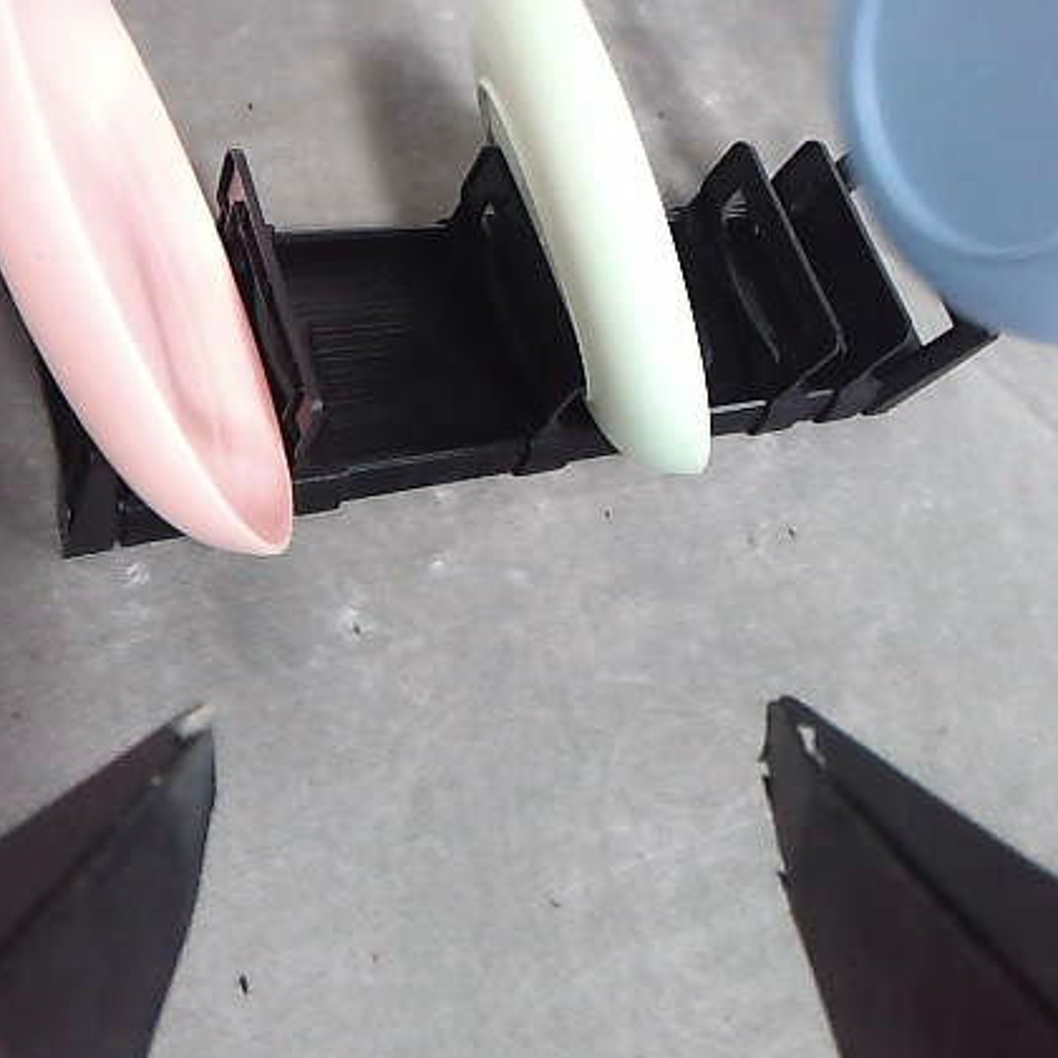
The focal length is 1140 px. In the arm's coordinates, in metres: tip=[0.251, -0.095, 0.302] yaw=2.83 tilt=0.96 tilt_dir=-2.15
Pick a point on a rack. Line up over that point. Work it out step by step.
Rack: at (426, 341)
Spot straight below the gripper: (168, 1028)
Gap right in the image ≈ 0.065 m
Gap up in the image ≈ 0.264 m
Image right, in the arm's axes = (cos(yaw), sin(yaw)) = (cos(2.83), sin(2.83)) = (-0.952, 0.307)
Image up, in the arm's axes = (-sin(yaw), cos(yaw)) = (-0.307, -0.952)
Move = gap right × image right + gap up × image up = 0.065 × (-0.952, 0.307) + 0.264 × (-0.307, -0.952) = (-0.143, -0.231) m
New position = tip + move = (0.251, -0.095) + (-0.143, -0.231) = (0.108, -0.326) m
Distance to move = √((-0.143)² + (-0.231)²) = 0.272 m
Already lined up (within 0.02 m)? 0.272 ≥ 0.02, so no
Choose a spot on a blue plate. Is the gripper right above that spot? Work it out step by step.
Blue plate: at (1054, 99)
Spot straight below the gripper: (168, 1028)
Gap right in the image ≈ 0.213 m
Gap up in the image ≈ 0.255 m
Image right, in the arm's axes = (cos(yaw), sin(yaw)) = (cos(2.83), sin(2.83)) = (-0.952, 0.307)
Image up, in the arm's axes = (-sin(yaw), cos(yaw)) = (-0.307, -0.952)
Move = gap right × image right + gap up × image up = 0.213 × (-0.952, 0.307) + 0.255 × (-0.307, -0.952) = (-0.281, -0.177) m
New position = tip + move = (0.251, -0.095) + (-0.281, -0.177) = (-0.030, -0.272) m
Distance to move = √((-0.281)² + (-0.177)²) = 0.332 m
Lined up (within 0.02 m)? 0.332 ≥ 0.02, so no
